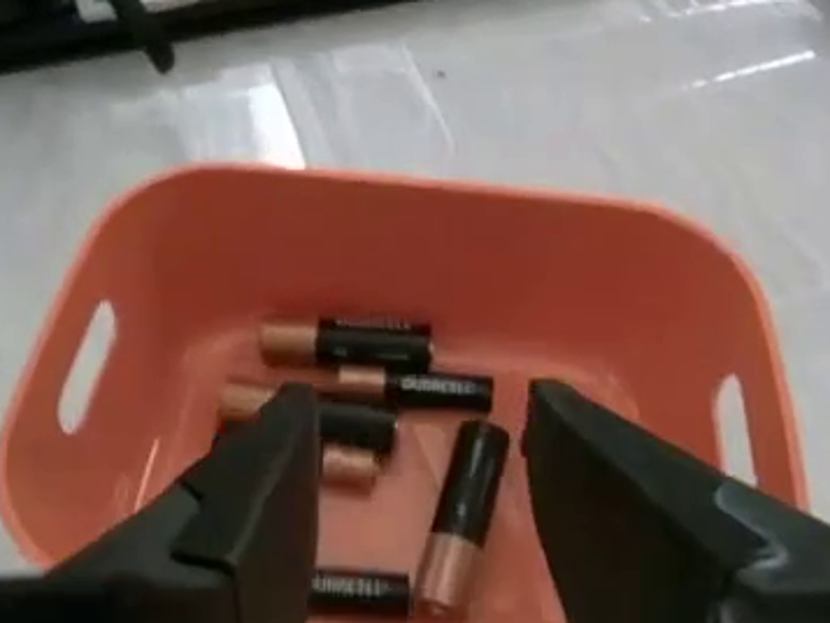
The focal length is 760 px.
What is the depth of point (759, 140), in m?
0.280
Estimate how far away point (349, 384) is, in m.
0.209
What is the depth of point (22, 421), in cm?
15.5
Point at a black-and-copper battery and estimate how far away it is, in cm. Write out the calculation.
Pixel: (482, 442)
Opposite edges: (436, 614), (488, 424)
Span in pixels = sqrt((488 - 436)**2 + (614 - 424)**2) = 197 px
Physical span ~ 4.9 cm
Distance from the camera = focal length * physical span / span in pixels = 760 * 4.9 / 197 = 18.9 cm
